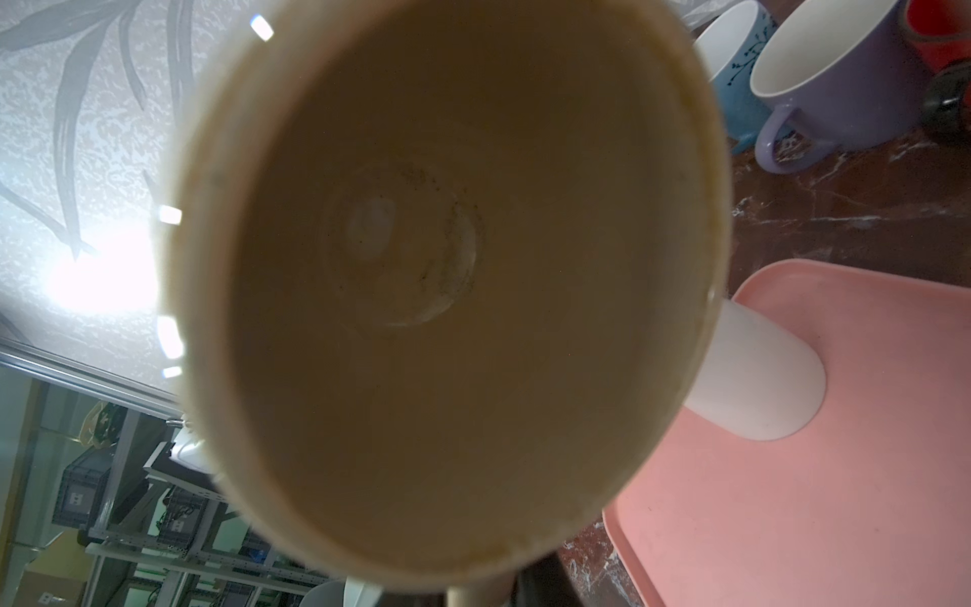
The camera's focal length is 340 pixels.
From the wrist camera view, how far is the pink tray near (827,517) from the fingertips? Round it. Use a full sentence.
The gap from the gripper tips to the pink tray is around 24 centimetres.
